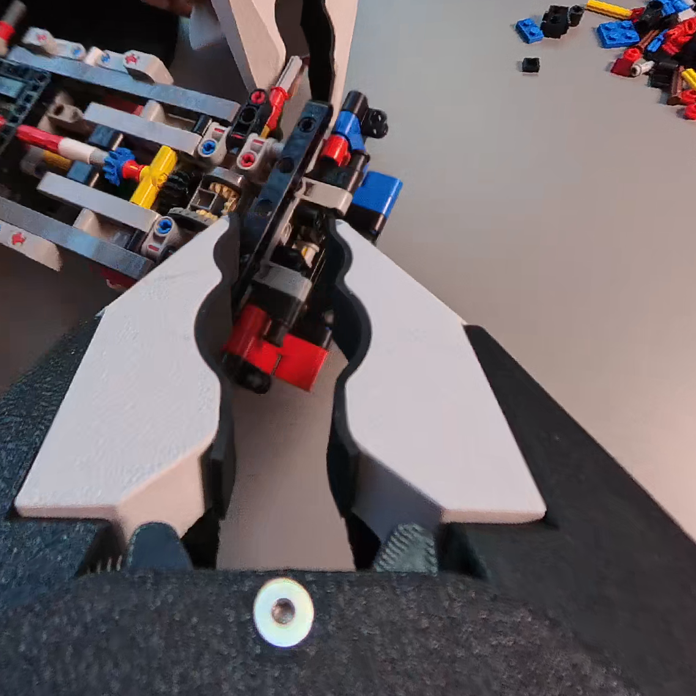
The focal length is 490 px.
Report the depth value at pixel column 572, row 548. Roughly is fine. Answer in a sentence.

The camera is separated from pixel column 572, row 548 by 7 cm.

9.8 cm — is pixel column 309, row 559 closer than that to the camera? (Y/N)

N.

Please give distance of pixel column 660, row 600 from pixel column 619, row 210. Roughly is fine. Answer in a sentence.

Measured point to point, pixel column 660, row 600 and pixel column 619, row 210 are 20 cm apart.

Estimate the distance from the camera to pixel column 304, row 362. Roughly is fine. Answer in a sentence.

Looking through the camera, pixel column 304, row 362 is about 15 cm away.

Determine whether pixel column 619, row 210 is positioned farther from the camera than pixel column 13, row 413. (Y/N)

Y.

Can you tell how far pixel column 426, row 47 is from the camera? Roughly is fine. Answer in a sentence.

Pixel column 426, row 47 appears at a camera distance of 26 cm.

how far is it pixel column 13, row 413 to pixel column 426, row 47
Roughly is fine. Answer in a sentence.

The estimated distance from pixel column 426, row 47 to pixel column 13, row 413 is 28 cm.

Could you check if pixel column 660, row 600 is closer to the camera than 3 cm? (Y/N)

N.

